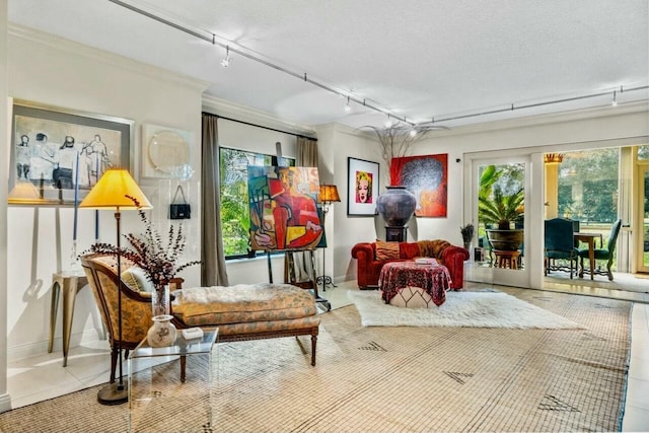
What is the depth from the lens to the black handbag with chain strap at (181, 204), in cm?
404.7
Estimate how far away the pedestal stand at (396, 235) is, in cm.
634.4
